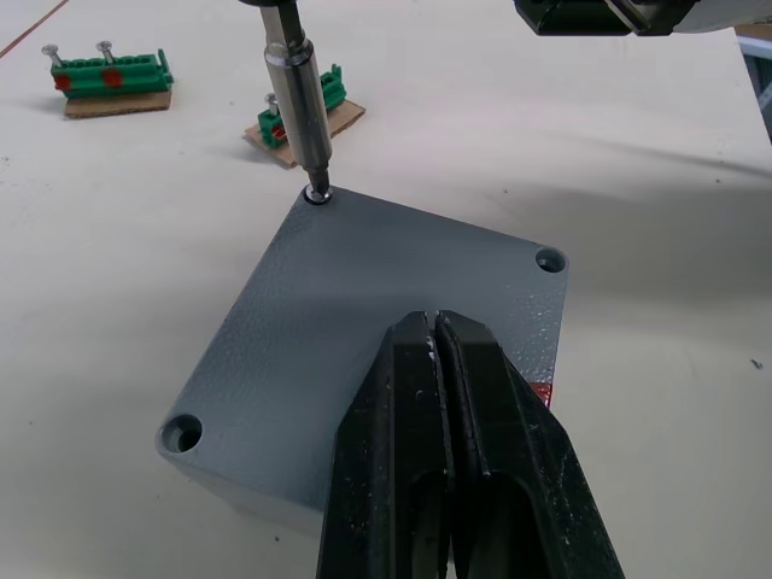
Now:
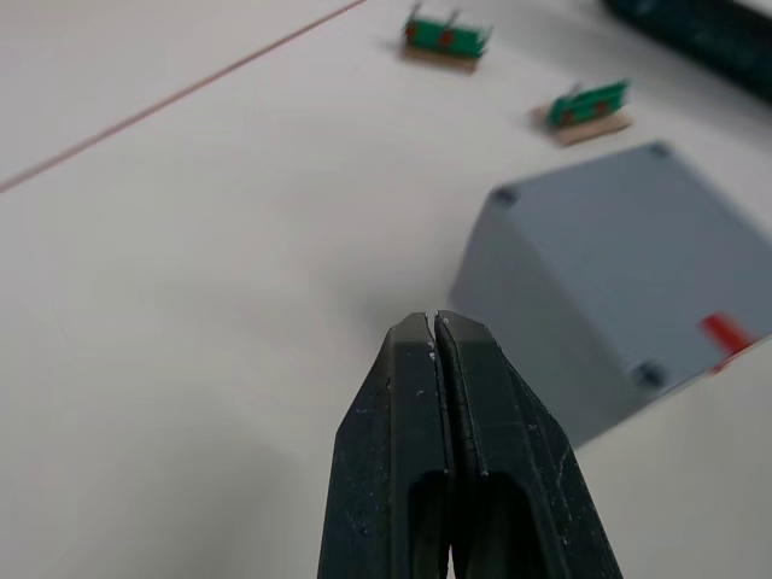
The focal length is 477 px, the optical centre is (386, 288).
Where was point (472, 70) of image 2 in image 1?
[162, 105]
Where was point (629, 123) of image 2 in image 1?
[358, 113]
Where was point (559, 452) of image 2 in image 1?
on the gripper
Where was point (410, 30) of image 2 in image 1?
[63, 80]
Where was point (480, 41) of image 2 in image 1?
[157, 69]
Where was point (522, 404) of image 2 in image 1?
on the gripper
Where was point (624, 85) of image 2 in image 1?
[333, 75]
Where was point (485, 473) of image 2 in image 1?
on the gripper
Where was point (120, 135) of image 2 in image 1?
out of view
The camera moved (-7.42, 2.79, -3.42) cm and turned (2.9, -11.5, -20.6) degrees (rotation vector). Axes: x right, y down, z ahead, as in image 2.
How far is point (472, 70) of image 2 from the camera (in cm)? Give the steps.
Same point in image 1: (162, 105)
Lens distortion: small
Corrected for the turn = (162, 105) rotated by (-2.9, 11.5, 20.6) degrees = (338, 96)
Shift in x = 338 - 472 = -134 px
Pixels from centre = 338 - 386 = -48 px
Depth = (focal length · move right - pixels from centre · move ahead) / shift = (477 · (-7.42) - (-48) · (-3.42)) / (-134) = (-3539.34 - 164.16) / (-134) = -3703.5 / (-134) = 27.6 cm
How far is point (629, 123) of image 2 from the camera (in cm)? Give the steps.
Same point in image 1: (358, 113)
Lens distortion: small
Corrected for the turn = (358, 113) rotated by (-2.9, 11.5, 20.6) degrees = (512, 155)
Shift in x = 512 - 629 = -117 px
Pixels from centre = 512 - 386 = 126 px
Depth = (focal length · move right - pixels from centre · move ahead) / shift = (477 · (-7.42) - 126 · (-3.42)) / (-117) = (-3539.34 - (-430.92)) / (-117) = -3108.42 / (-117) = 26.6 cm
